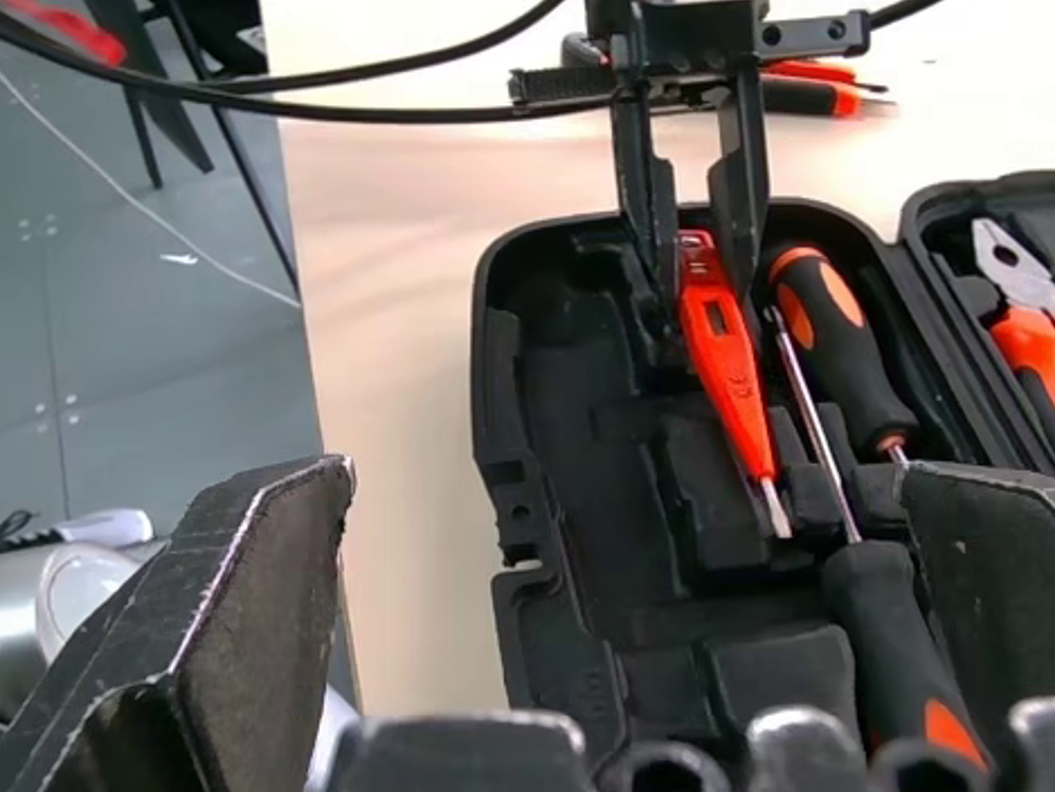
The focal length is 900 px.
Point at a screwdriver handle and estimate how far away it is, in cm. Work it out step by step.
Position in the image: (826, 318)
Edges: (803, 368), (871, 334)
Size in pixels = sqrt((871 - 803)**2 + (368 - 334)**2) = 76 px
Real size ~ 2.3 cm
Depth = focal length * real size / size in pixels = 900 * 2.3 / 76 = 27.2 cm
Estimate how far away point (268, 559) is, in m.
0.07
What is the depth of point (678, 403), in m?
0.28
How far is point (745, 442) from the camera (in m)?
0.25
